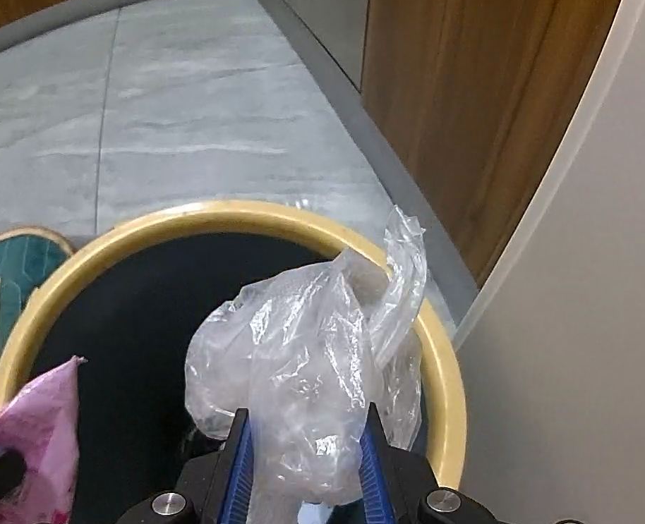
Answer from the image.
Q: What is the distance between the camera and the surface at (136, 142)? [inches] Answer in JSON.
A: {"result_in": 29.0}
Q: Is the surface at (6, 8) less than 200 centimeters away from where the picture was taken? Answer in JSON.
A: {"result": true}
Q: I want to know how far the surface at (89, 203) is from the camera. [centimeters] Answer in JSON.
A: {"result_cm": 64.1}
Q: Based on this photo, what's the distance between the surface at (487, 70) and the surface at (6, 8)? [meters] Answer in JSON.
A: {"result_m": 1.589}
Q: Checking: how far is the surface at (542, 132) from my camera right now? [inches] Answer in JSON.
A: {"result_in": 11.5}
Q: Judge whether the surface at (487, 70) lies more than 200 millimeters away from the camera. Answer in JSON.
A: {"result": true}
